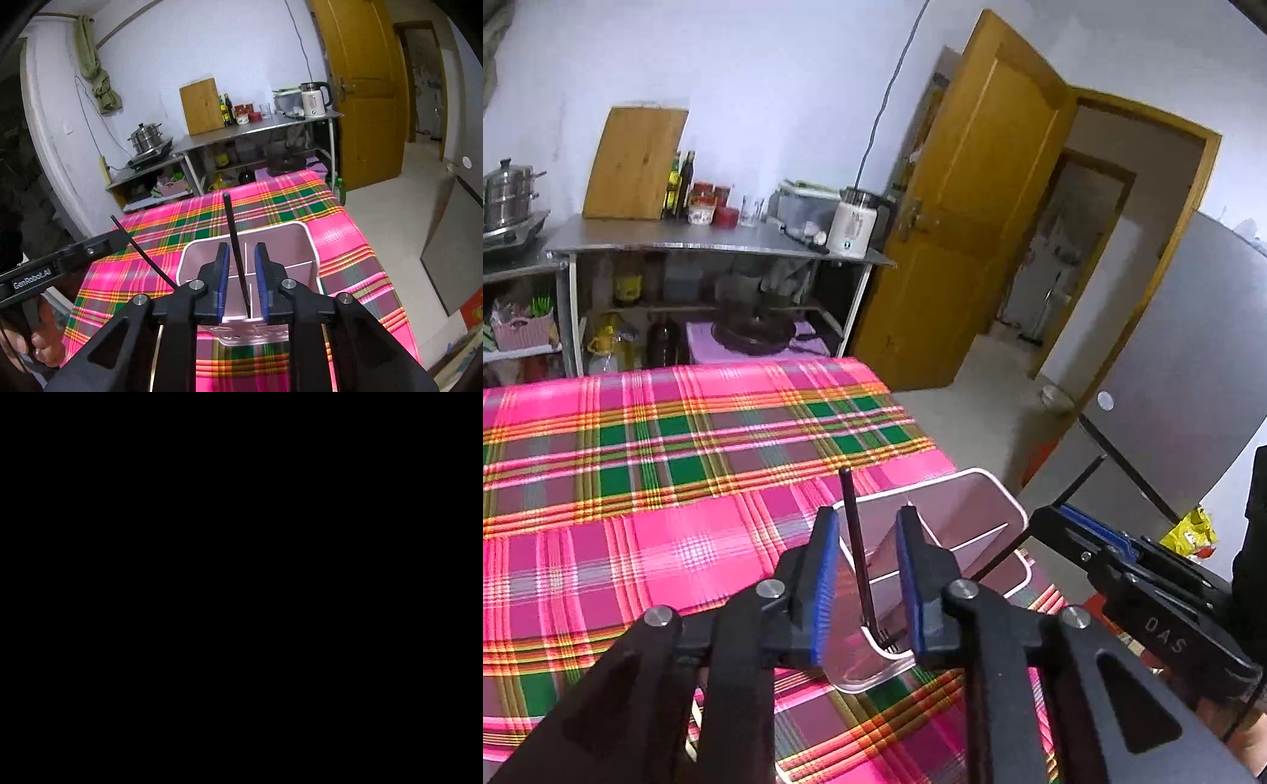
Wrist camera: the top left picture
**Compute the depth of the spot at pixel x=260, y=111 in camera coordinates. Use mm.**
approx. 1390 mm

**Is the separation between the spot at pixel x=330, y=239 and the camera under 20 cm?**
no

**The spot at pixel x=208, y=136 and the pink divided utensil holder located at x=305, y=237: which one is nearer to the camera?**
the pink divided utensil holder located at x=305, y=237

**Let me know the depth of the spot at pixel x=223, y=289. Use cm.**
approx. 8.0 cm

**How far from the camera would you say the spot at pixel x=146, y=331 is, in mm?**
approx. 52 mm

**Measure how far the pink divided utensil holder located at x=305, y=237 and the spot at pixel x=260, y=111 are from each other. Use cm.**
approx. 143.4 cm

